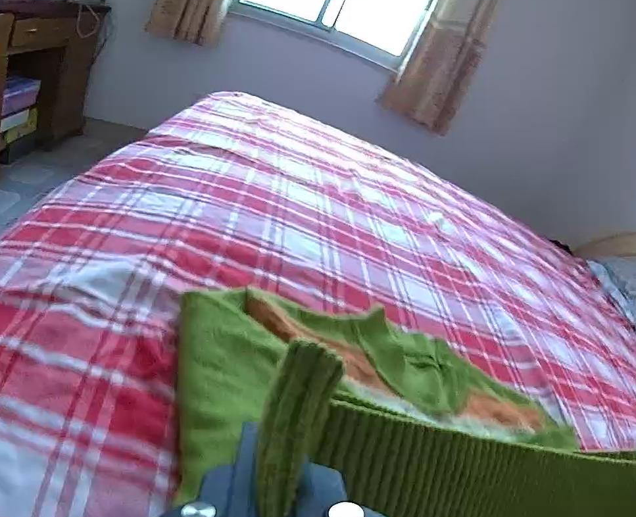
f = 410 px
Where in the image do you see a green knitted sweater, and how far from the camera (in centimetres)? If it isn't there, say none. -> 513,496, 14.4 cm
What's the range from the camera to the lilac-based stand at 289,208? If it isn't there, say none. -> none
